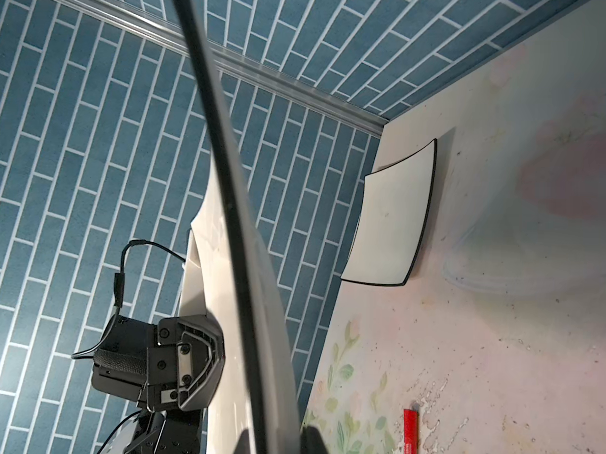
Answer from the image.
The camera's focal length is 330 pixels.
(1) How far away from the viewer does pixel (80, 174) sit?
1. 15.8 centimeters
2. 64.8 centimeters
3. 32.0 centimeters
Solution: 2.
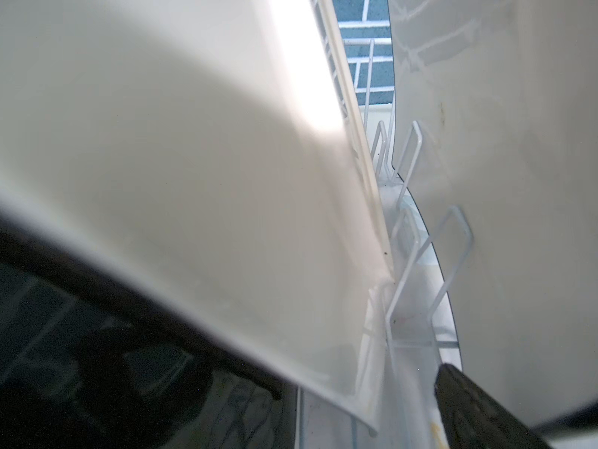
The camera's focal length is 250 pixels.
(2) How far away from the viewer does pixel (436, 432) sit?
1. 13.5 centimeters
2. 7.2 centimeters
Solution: 1.
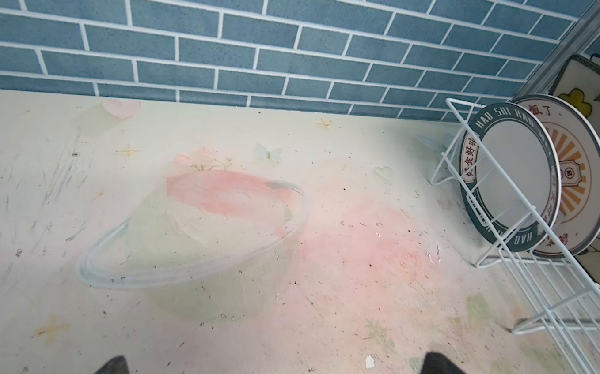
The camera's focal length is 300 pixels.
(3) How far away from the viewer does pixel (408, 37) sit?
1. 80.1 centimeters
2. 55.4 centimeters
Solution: 2.
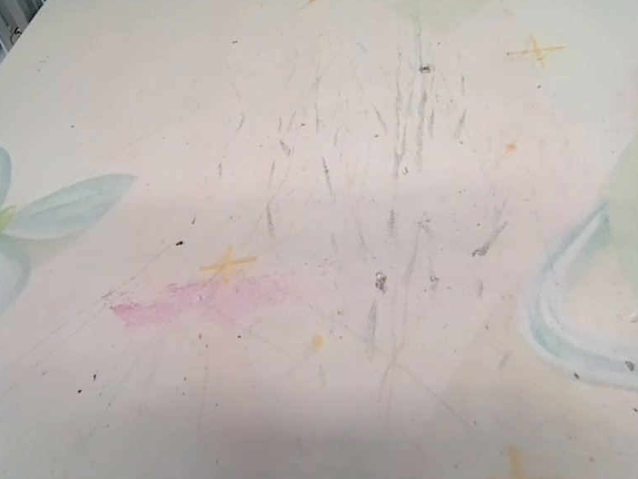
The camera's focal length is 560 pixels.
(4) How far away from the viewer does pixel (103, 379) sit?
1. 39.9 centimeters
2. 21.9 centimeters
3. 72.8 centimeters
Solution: 2.
